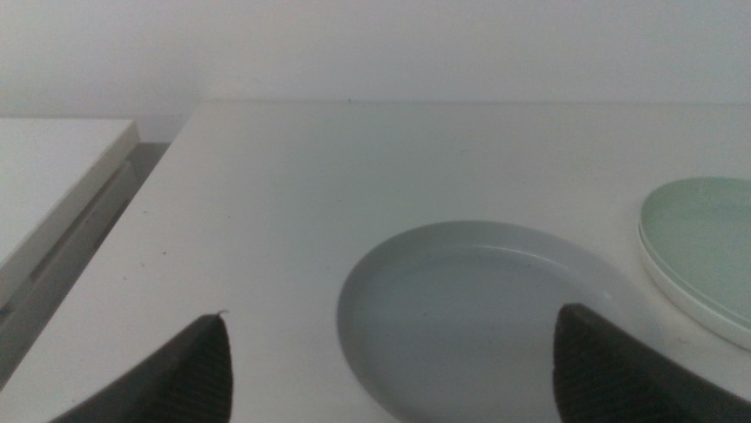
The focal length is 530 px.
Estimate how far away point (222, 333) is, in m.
0.112
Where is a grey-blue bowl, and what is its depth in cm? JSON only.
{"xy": [481, 307], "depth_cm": 33.1}
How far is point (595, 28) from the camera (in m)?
0.567
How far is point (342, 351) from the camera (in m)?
0.285
